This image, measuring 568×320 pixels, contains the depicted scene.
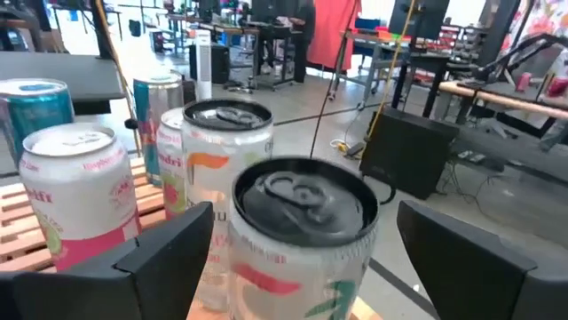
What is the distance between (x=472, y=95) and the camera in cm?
204.7

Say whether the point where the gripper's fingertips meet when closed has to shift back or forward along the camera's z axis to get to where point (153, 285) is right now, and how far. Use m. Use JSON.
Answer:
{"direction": "back", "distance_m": 0.043}

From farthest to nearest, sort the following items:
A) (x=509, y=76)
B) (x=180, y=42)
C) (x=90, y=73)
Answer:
1. (x=180, y=42)
2. (x=509, y=76)
3. (x=90, y=73)

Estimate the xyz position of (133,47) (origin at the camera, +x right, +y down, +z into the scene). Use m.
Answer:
(-2.545, -1.959, 4.927)

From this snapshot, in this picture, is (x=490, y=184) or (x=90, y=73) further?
(x=490, y=184)

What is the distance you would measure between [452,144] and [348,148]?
39.65 inches

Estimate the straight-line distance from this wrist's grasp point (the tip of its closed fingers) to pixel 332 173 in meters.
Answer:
0.024

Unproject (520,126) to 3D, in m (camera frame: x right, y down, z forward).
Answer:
(2.915, -0.420, 3.463)

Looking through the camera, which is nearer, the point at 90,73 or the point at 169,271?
the point at 169,271

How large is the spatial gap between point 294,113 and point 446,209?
2.159 meters

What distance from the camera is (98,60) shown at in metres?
1.069

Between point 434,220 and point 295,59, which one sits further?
point 295,59

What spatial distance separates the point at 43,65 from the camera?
928mm

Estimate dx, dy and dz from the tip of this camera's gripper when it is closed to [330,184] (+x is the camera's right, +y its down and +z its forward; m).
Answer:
(0.011, -0.009, 0.014)

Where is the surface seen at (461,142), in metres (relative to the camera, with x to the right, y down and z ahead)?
(1.359, -0.140, 2.155)

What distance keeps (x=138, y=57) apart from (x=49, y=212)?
198.73 inches

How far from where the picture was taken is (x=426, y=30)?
2.268 metres

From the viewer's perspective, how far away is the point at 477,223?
6.770ft

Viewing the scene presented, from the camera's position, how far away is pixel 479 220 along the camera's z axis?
82.54 inches

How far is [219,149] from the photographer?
156 millimetres

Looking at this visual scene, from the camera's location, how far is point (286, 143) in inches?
115.05

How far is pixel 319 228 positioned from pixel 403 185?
8.007 feet

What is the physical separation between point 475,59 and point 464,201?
1772 millimetres

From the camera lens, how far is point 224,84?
449.8cm

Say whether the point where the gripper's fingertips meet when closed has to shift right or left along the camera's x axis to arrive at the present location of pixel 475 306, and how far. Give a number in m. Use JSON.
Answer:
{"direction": "right", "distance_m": 0.038}

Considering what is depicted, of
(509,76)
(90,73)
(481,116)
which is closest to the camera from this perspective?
(90,73)

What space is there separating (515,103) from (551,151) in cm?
70.2
